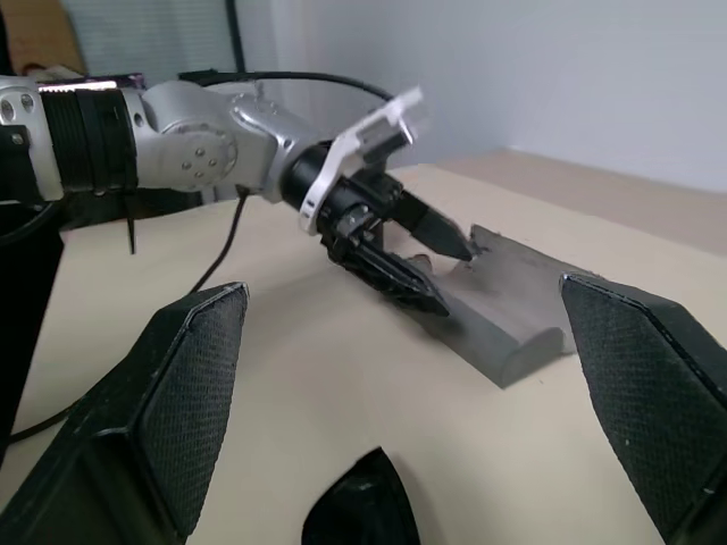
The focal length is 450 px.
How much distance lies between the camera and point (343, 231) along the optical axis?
300 mm

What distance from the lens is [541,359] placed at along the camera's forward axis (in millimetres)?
288

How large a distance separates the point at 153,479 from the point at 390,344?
0.270 m

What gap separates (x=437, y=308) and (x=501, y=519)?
5.35 inches

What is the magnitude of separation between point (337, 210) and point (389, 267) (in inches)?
2.05

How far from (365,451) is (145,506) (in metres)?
0.194

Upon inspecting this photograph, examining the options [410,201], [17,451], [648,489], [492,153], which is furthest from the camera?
[492,153]

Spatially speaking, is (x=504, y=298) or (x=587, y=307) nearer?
(x=587, y=307)

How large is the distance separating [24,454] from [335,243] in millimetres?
228

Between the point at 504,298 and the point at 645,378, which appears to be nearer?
the point at 645,378

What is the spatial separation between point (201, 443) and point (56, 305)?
0.443m

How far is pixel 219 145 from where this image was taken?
290mm

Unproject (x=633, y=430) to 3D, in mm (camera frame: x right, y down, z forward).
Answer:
(47, 27, 75)

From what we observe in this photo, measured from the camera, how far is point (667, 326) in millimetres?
69

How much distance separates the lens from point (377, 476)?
8.04 inches

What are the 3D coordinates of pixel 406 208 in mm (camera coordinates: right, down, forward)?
(38, -50, 354)

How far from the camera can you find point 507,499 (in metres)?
0.208

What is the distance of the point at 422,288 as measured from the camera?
300 mm

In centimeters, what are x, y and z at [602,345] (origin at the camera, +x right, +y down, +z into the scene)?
(4.6, 1.4, 8.4)

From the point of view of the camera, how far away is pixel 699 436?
6.1cm

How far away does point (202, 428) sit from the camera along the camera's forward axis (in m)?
0.074

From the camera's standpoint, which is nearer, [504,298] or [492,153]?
[504,298]

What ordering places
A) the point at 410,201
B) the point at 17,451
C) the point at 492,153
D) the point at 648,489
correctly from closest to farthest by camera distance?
the point at 648,489 → the point at 17,451 → the point at 410,201 → the point at 492,153
